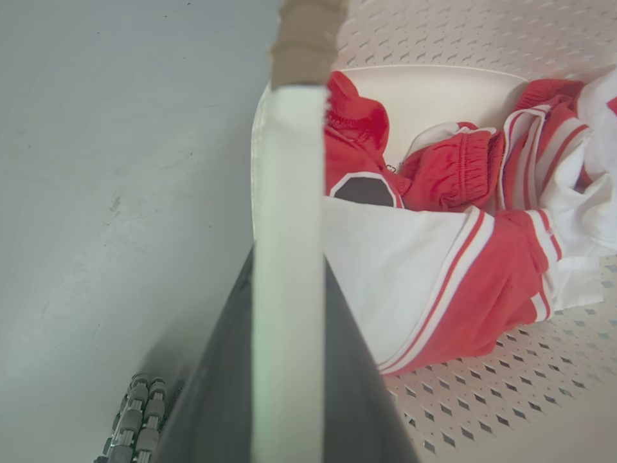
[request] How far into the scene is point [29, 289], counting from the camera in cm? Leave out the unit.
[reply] 38.1
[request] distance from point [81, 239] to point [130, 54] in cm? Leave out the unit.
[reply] 24.3
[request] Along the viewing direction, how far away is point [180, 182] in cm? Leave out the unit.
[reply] 41.2
